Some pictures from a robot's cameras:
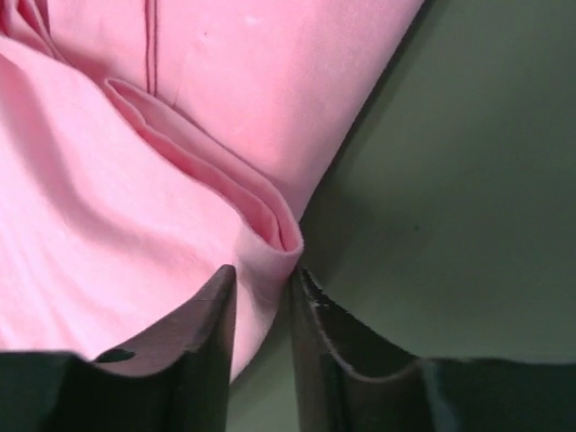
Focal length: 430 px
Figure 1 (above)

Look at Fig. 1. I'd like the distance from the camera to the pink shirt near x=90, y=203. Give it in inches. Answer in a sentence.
It's roughly 7.3in from the lens.
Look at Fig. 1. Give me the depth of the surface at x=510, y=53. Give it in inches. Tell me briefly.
Approximately 5.0in.
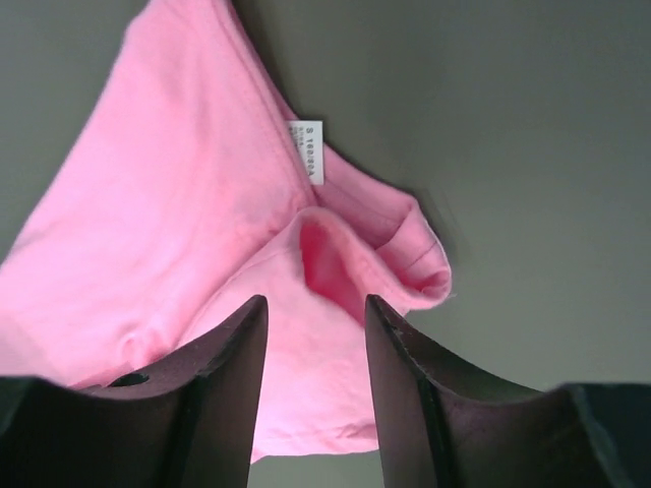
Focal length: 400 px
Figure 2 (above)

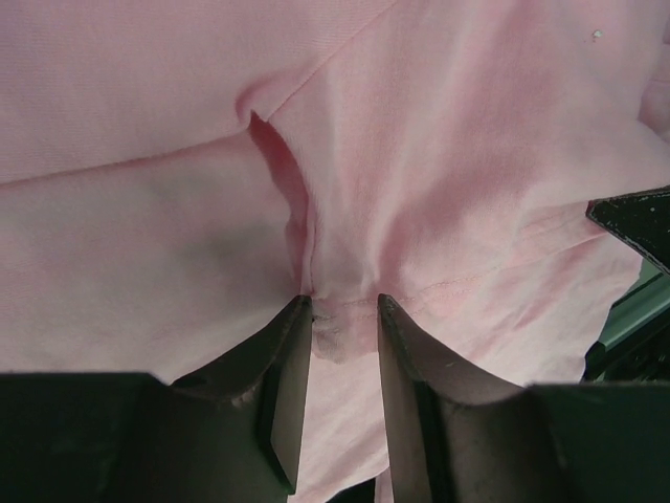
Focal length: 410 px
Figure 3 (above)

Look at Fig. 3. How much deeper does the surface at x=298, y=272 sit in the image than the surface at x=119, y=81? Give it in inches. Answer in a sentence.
That's about 2.0in.
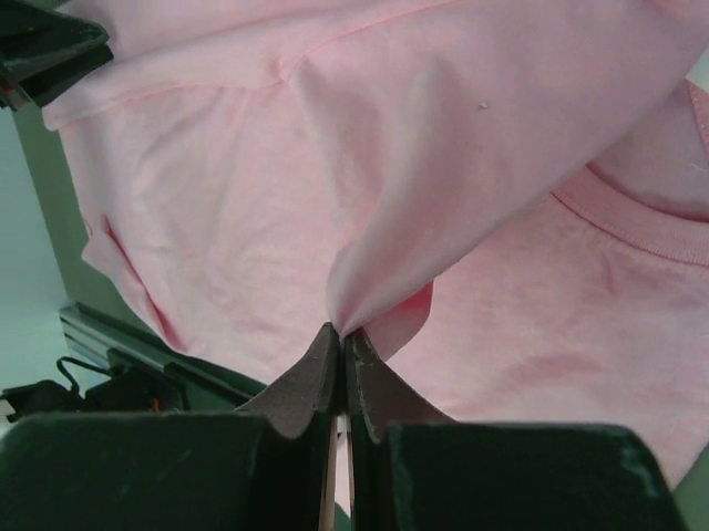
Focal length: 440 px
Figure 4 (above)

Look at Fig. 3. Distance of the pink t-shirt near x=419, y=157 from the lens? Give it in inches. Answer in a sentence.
The pink t-shirt near x=419, y=157 sits about 5.7in away.
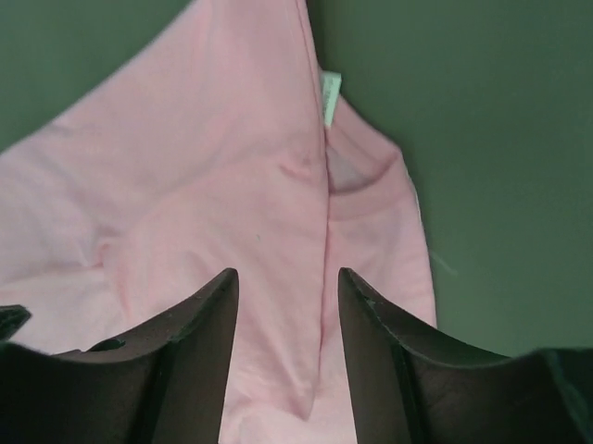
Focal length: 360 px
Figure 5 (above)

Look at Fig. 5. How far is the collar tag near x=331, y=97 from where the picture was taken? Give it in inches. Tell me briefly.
8.6in from the camera.
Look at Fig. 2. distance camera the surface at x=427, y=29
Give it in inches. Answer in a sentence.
That's 6.1in.
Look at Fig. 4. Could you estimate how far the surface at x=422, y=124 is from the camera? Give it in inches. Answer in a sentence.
Its depth is about 7.6in.
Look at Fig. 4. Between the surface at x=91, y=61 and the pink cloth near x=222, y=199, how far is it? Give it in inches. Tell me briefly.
About 7.0in.
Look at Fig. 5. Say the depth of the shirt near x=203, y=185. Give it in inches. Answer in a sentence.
It's roughly 10.2in from the lens.
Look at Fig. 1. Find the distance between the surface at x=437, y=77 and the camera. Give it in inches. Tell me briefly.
Roughly 5.4in from the viewpoint.
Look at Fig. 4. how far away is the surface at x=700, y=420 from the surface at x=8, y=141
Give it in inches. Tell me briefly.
approx 32.3in
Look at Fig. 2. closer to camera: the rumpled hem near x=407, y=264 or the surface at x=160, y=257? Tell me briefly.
Should be the rumpled hem near x=407, y=264.
